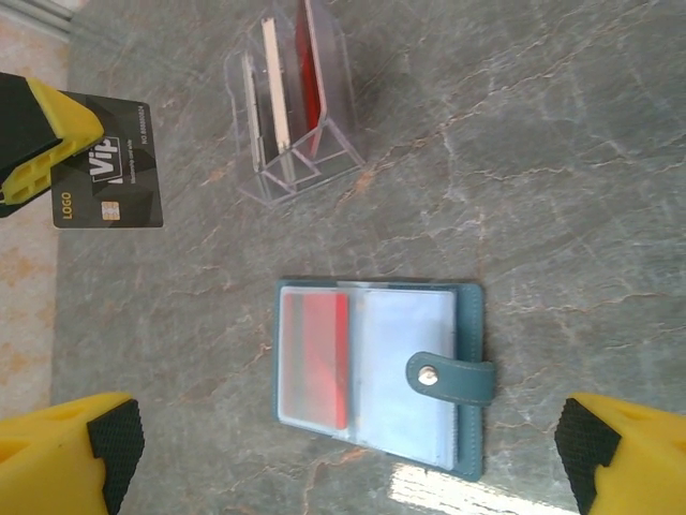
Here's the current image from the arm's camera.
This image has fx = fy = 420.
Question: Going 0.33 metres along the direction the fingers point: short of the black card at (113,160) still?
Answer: nope

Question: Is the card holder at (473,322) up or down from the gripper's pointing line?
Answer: down

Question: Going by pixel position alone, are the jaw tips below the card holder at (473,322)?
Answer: yep

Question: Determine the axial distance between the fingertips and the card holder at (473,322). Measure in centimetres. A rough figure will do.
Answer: 12 centimetres

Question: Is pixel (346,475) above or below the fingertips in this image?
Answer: below

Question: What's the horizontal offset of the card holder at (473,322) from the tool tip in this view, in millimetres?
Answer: 67 millimetres to the right

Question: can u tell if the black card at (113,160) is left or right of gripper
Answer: left

